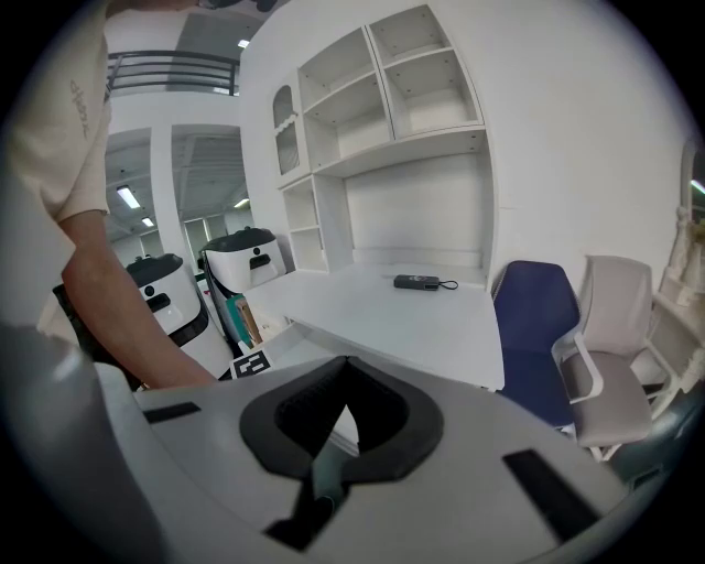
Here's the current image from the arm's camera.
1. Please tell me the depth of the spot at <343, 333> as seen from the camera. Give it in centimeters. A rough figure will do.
Estimated at 41 centimeters.
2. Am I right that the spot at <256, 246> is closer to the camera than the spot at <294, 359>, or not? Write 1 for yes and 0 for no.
0
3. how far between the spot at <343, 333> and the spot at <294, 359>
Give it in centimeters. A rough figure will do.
~22 centimeters
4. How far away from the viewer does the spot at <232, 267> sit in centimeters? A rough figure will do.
The depth is 97 centimeters.
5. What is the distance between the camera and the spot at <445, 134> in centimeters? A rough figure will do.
37 centimeters, roughly.
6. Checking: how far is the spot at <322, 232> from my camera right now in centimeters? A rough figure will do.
The depth is 80 centimeters.
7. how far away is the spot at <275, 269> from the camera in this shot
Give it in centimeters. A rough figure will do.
Its depth is about 123 centimeters.
